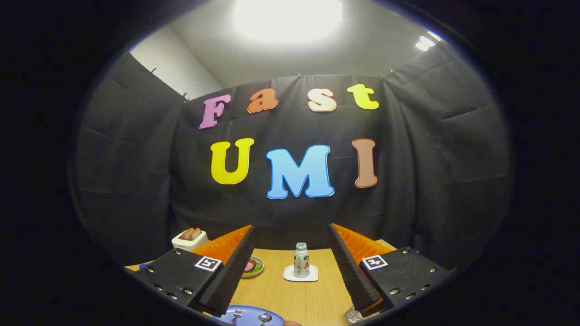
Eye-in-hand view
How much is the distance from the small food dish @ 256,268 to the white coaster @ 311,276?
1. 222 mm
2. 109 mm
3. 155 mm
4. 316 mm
1. 222 mm
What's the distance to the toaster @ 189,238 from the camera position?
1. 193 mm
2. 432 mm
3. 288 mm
2. 432 mm
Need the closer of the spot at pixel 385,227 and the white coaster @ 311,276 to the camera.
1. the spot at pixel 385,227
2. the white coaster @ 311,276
2. the white coaster @ 311,276
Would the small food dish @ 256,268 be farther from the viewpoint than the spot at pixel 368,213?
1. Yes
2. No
2. No
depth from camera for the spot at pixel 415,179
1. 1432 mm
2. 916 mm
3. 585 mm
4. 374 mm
3. 585 mm
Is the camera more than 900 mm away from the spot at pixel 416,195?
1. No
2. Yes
1. No
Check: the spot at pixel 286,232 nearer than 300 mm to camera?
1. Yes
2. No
2. No
